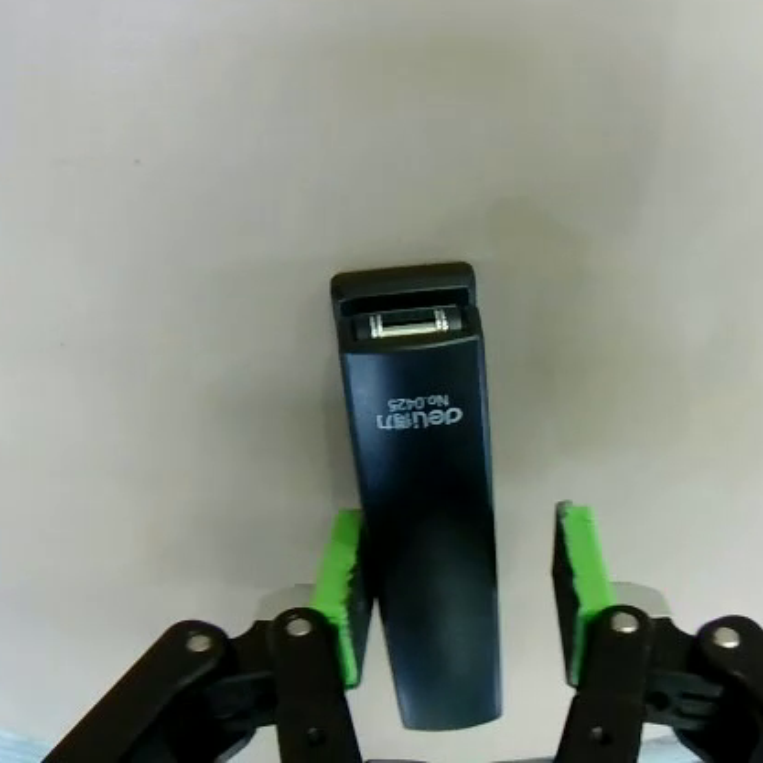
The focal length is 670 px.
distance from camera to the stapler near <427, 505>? Around 13.2 cm
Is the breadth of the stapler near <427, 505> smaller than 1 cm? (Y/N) N
